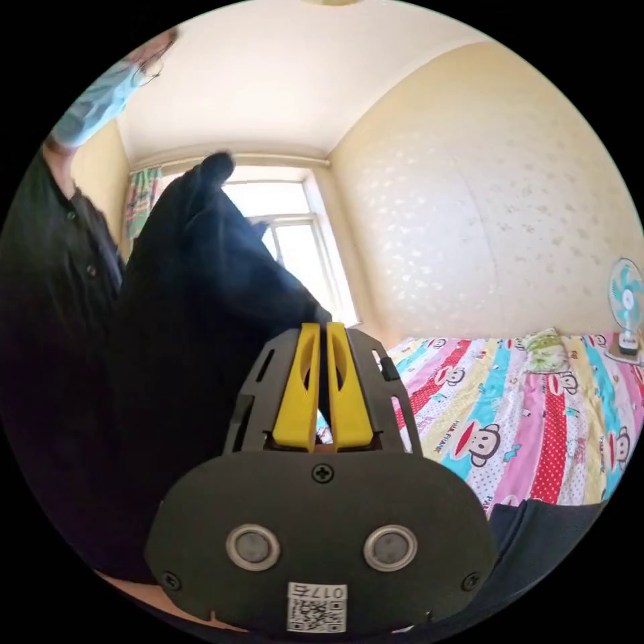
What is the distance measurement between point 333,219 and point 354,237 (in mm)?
318

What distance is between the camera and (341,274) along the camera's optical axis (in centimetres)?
204.4

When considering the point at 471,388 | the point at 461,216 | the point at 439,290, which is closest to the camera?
the point at 471,388

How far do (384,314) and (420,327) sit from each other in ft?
1.484

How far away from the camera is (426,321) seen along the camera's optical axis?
1.610m

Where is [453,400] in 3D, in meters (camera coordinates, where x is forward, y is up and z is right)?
(0.736, -0.341, 0.640)

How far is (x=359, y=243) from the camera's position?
6.574 ft

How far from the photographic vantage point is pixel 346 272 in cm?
200.9

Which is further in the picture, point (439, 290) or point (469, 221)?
point (439, 290)

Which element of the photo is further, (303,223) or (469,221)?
(303,223)

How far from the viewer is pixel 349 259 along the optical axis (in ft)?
6.666

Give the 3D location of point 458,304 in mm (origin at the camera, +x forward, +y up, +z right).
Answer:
(1297, 203, 1136)

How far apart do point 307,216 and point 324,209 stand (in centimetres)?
22.6

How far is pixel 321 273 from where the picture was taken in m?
2.178

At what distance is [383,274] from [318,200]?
3.856 ft

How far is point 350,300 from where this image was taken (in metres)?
2.044

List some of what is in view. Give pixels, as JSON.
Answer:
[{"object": "black long-sleeve cloth garment", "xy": [194, 321]}, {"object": "striped cartoon-print bed", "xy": [537, 416]}, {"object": "black long sleeve", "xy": [201, 295]}]

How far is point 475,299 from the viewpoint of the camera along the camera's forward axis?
1156mm
